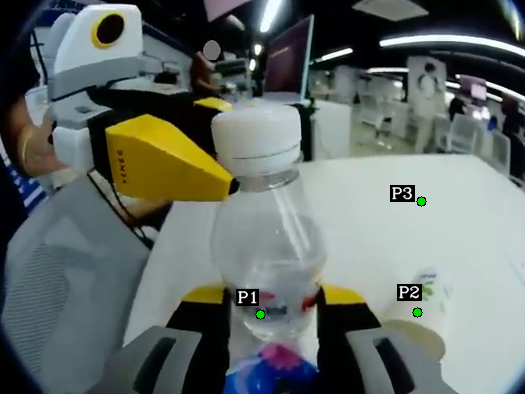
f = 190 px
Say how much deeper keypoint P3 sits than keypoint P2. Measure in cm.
about 19.7 cm
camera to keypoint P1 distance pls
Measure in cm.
about 8.7 cm
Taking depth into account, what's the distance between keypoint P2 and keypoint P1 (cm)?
about 10.6 cm
